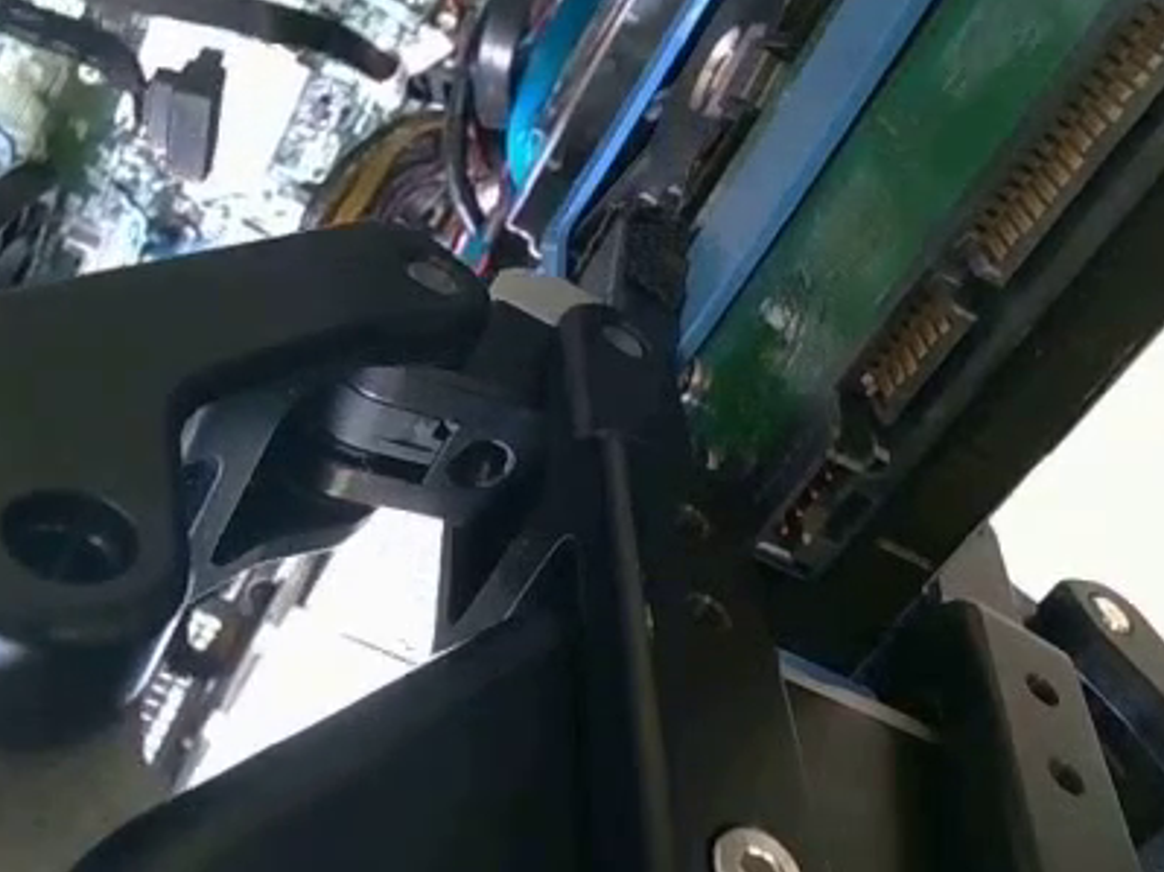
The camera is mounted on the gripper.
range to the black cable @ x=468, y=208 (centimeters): 27.7
